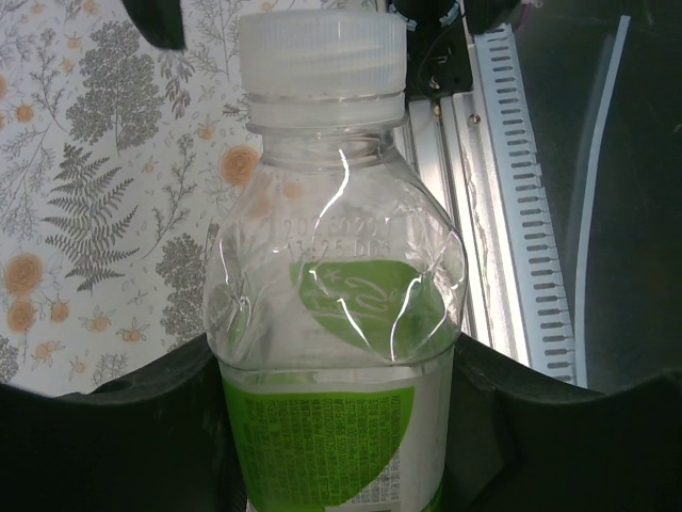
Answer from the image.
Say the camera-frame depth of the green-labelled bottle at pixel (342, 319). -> roughly 0.075 meters
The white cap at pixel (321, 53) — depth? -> roughly 0.069 meters
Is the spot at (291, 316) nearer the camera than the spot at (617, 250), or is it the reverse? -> the spot at (291, 316)
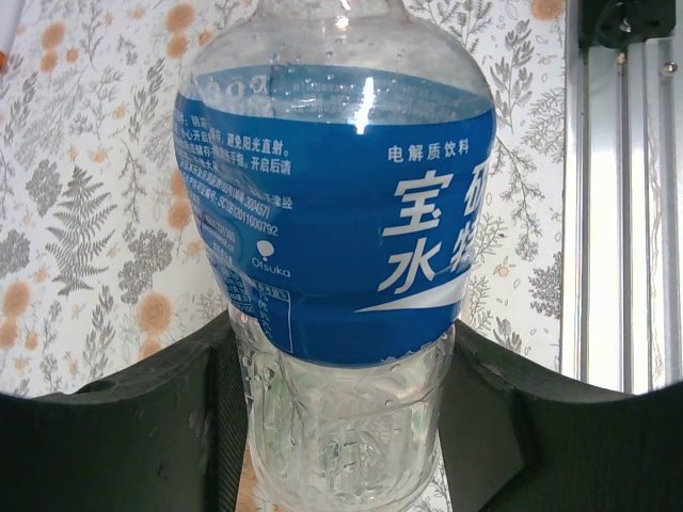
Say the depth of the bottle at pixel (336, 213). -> roughly 0.063 meters
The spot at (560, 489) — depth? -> roughly 0.057 meters
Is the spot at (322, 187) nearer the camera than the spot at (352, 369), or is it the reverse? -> the spot at (322, 187)
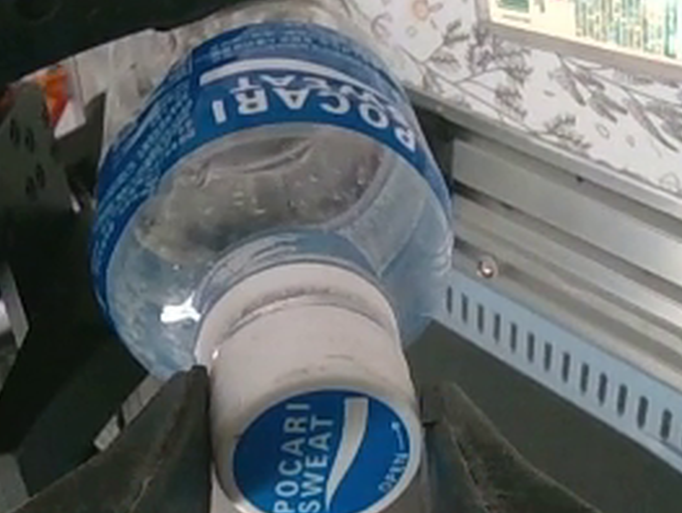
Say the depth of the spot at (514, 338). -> roughly 0.510 meters
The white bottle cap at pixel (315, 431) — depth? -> roughly 0.135 meters
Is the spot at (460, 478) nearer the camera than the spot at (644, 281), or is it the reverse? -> the spot at (460, 478)
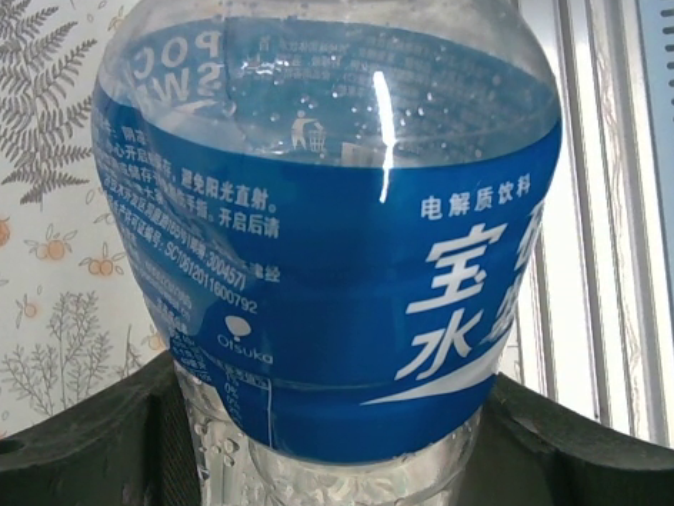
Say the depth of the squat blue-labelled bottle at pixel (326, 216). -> roughly 0.057 meters
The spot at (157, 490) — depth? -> roughly 0.096 meters
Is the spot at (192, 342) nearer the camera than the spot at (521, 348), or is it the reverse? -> the spot at (192, 342)
